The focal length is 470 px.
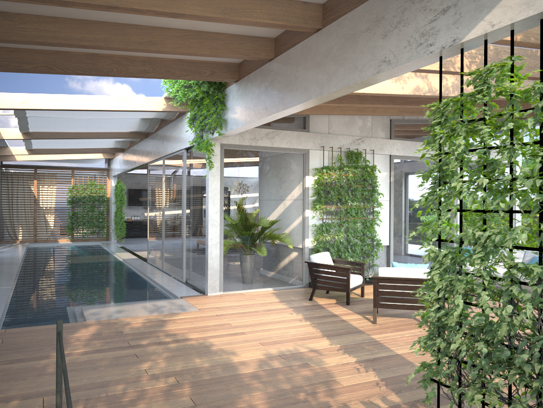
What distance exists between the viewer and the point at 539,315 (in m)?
2.82

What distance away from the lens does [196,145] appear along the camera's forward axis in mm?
7934

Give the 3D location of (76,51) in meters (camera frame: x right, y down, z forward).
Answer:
(-2.49, -1.94, 5.99)

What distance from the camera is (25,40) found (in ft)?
15.4

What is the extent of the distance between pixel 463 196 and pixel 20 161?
63.5 ft

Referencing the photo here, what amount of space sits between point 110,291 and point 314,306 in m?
4.08

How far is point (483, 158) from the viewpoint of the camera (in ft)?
10.3

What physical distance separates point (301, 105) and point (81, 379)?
11.7 feet

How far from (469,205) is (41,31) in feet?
14.3

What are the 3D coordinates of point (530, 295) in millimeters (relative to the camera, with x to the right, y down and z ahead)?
(1541, 541, 2798)

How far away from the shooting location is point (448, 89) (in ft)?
24.9

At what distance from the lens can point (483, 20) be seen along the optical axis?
3.08 m

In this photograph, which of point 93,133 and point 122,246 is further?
point 122,246

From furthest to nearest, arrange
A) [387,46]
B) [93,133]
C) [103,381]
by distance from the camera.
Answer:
[93,133] → [103,381] → [387,46]

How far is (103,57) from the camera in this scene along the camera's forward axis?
6.13m

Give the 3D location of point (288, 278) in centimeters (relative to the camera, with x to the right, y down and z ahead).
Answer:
(33, 140, 892)

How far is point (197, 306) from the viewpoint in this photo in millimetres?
7297

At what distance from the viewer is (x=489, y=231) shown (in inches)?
121

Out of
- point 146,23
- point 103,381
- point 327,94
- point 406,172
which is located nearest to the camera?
point 103,381

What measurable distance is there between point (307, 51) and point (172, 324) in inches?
150

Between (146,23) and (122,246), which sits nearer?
(146,23)

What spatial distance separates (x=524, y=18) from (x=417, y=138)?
7688mm

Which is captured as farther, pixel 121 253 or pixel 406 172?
pixel 121 253
